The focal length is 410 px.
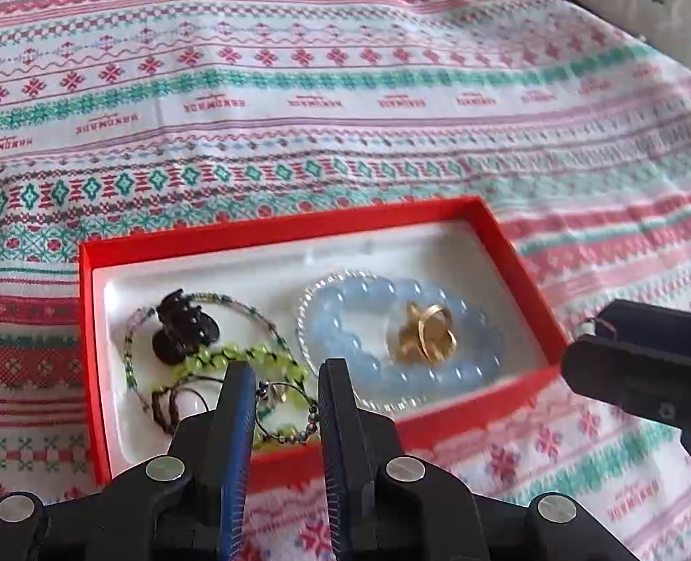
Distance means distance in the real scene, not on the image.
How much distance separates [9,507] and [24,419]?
0.127 metres

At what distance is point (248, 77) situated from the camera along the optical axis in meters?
0.312

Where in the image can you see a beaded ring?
[292, 409]

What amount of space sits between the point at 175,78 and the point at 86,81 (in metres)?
0.065

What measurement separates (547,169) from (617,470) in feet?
0.762

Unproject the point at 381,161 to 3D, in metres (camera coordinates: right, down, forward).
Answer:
(0.024, -0.077, 0.309)

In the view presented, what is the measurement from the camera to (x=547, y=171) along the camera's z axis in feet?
1.144

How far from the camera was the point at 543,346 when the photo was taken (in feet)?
0.644

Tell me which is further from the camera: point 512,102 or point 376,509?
point 512,102

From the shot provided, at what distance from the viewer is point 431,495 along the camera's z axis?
0.078m

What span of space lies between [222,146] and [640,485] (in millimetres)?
302

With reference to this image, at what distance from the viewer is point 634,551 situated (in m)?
0.181

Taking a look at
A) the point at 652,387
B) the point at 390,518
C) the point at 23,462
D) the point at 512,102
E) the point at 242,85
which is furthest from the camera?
the point at 512,102

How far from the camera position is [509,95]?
15.19 inches

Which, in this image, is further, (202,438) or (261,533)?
(261,533)

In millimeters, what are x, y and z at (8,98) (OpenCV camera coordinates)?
(-229, -122, 258)

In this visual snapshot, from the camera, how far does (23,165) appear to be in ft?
0.737

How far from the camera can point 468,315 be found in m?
0.204
